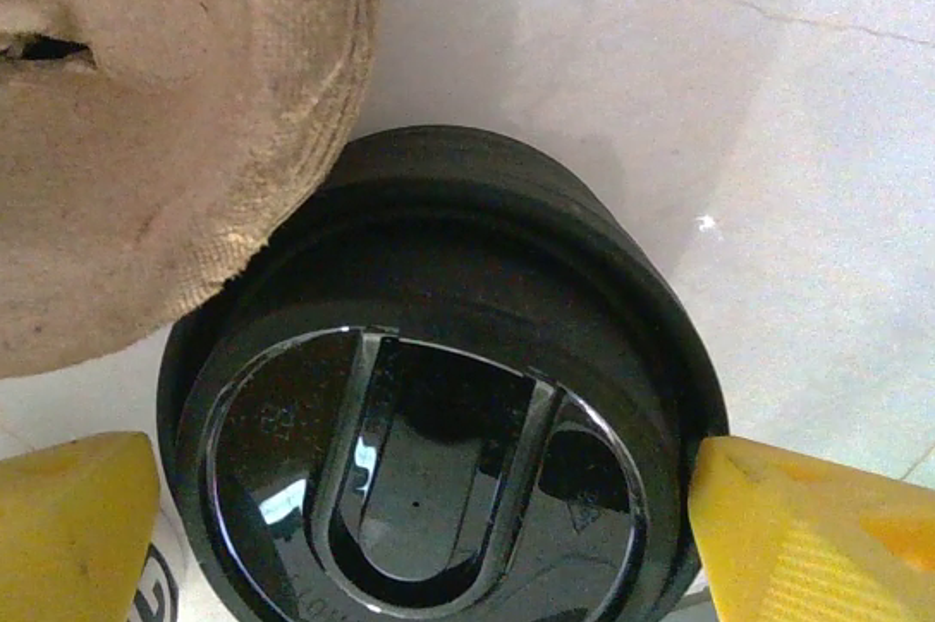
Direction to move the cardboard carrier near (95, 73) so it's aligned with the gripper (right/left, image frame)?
Right

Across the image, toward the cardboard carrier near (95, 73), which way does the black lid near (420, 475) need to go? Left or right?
Left

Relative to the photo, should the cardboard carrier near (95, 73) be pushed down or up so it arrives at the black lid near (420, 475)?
Down

